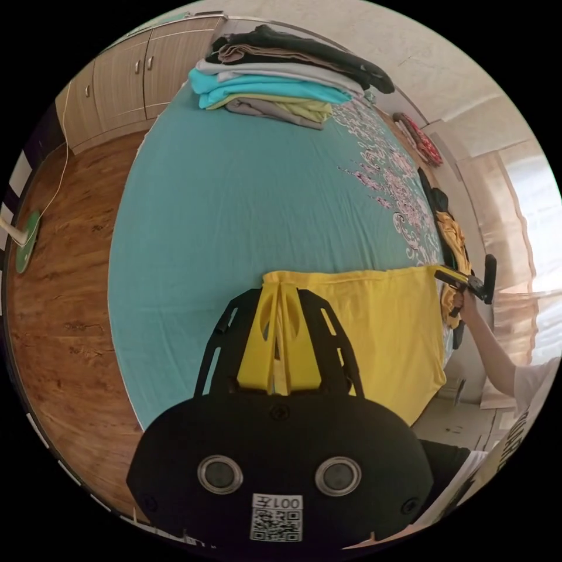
**Which of these is closer to the viewer: the spot at pixel (250, 203) or the spot at pixel (301, 206)? Answer in a sentence.**
Comparing how far the spot at pixel (250, 203) and the spot at pixel (301, 206) are from the camera, the nearer is the spot at pixel (250, 203).

**What is the depth value of the spot at pixel (235, 141)? Answer in a sentence.**
Relative to the camera, the spot at pixel (235, 141) sits at a depth of 189 mm.

**In this picture, how far from the camera is the spot at pixel (284, 249)? Answer in a sentence.**
The spot at pixel (284, 249) lies at roughly 188 mm from the camera.

**Let me know the depth of the spot at pixel (394, 237). Answer in a sentence.**
The distance between the lens and the spot at pixel (394, 237) is 298 mm.

